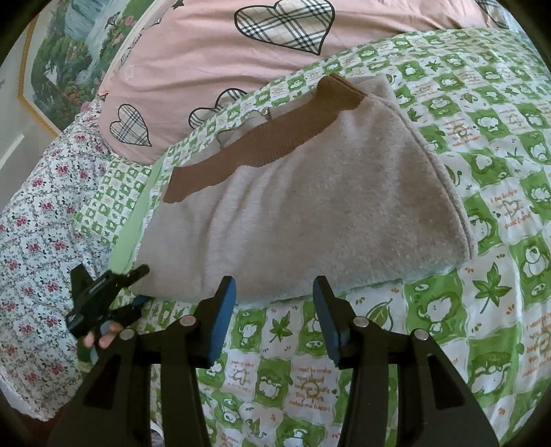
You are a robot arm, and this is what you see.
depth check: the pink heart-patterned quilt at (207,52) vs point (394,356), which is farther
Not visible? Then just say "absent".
Of the two, the pink heart-patterned quilt at (207,52) and point (394,356), the farther is the pink heart-patterned quilt at (207,52).
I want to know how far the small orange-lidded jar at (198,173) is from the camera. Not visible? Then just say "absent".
absent
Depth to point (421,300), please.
Point (421,300) appears at a camera distance of 4.0 inches.
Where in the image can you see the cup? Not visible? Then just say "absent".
absent
